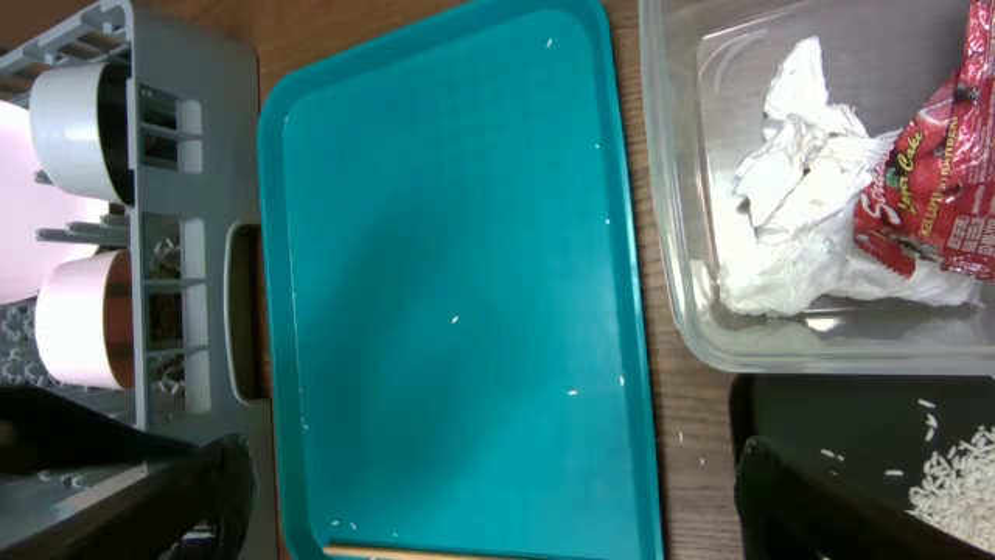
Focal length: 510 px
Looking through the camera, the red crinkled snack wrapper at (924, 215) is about 0.198 m away.
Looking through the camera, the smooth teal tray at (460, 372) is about 0.352 m away.
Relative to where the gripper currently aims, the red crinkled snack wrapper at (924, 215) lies 0.170 m to the right and 0.012 m up.
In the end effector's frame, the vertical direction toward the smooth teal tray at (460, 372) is down.
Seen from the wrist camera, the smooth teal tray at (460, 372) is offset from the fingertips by 0.024 m to the left.
